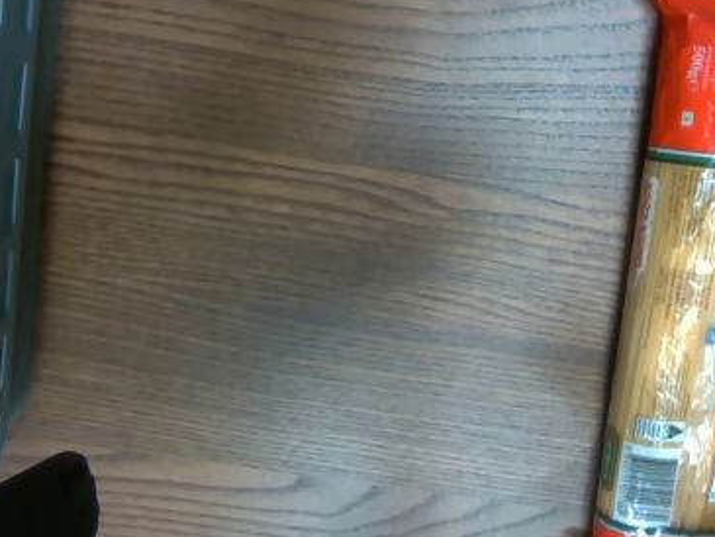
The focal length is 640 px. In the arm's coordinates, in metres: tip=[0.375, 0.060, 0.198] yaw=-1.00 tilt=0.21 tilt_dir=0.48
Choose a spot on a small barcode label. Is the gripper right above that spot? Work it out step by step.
Small barcode label: pixel (647, 465)
Going straight down, the gripper lands at: (412, 229)
Gap right in the picture ≈ 0.111 m
Gap up in the picture ≈ -0.105 m
Picture right, in the arm's axes = (cos(yaw), sin(yaw)) = (cos(-1.00), sin(-1.00)) = (0.540, -0.841)
Picture up, in the arm's axes = (-sin(yaw), cos(yaw)) = (0.841, 0.540)
Move = gap right × picture right + gap up × picture up = 0.111 × (0.540, -0.841) + (-0.105) × (0.841, 0.540) = (-0.028, -0.150) m
Goal = tip + move = (0.375, 0.060) + (-0.028, -0.150) = (0.347, -0.090) m
Distance to move = √((-0.028)² + (-0.150)²) = 0.153 m
Lined up (within 0.02 m)? 0.153 ≥ 0.02, so no
